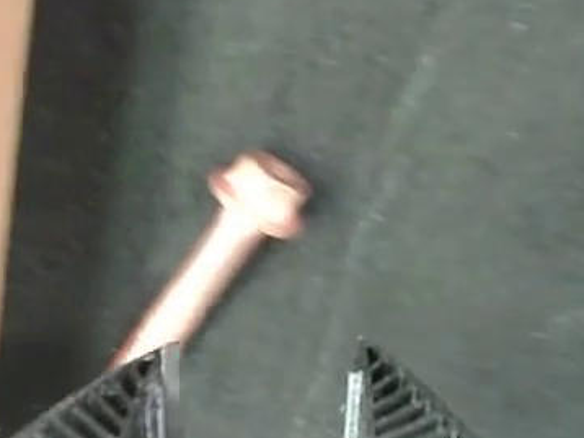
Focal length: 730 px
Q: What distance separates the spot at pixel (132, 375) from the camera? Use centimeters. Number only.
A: 11.2
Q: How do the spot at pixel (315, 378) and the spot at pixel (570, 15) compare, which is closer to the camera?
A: spot at pixel (570, 15)
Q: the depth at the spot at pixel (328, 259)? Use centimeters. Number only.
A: 16.3
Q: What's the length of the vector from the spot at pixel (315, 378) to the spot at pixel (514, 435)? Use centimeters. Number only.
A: 5.1
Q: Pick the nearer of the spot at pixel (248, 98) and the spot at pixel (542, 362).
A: spot at pixel (248, 98)
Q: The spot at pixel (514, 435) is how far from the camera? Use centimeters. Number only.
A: 18.3
